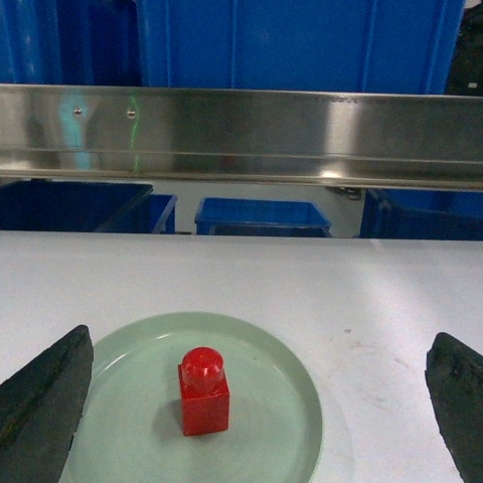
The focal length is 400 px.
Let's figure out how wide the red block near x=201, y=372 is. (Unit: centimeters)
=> ~2.9 cm
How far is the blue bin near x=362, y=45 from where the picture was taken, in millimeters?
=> ~397 mm
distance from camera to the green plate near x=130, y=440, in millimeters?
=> ~263 mm
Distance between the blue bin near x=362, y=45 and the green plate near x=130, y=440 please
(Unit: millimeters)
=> ~409 mm
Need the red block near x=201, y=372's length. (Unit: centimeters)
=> ~5.8 cm
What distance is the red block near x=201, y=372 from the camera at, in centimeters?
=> ~24.5 cm
